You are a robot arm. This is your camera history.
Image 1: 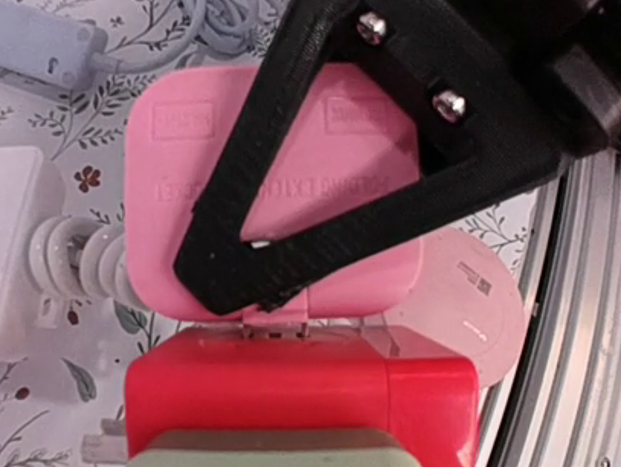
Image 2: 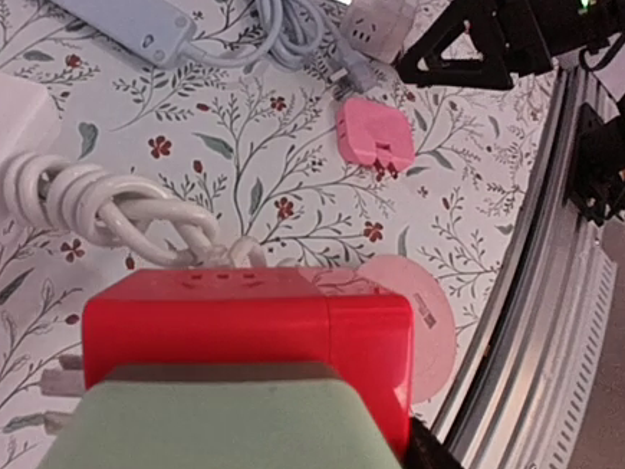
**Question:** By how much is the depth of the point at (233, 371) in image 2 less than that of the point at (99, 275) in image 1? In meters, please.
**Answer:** 0.075m.

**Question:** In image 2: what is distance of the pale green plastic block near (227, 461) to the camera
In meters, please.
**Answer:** 0.052m.

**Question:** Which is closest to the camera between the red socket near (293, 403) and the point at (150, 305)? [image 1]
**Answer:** The red socket near (293, 403).

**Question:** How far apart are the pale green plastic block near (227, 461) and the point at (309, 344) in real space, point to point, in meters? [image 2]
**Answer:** 0.031m.

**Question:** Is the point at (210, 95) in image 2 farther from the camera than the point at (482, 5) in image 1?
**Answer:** Yes.

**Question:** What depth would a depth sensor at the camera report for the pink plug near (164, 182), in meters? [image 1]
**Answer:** 0.107m.

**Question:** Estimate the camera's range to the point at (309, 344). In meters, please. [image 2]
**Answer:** 0.081m.

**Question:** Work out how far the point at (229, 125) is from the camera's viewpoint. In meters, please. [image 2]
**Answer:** 0.345m.

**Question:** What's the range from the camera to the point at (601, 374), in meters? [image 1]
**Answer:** 0.338m.

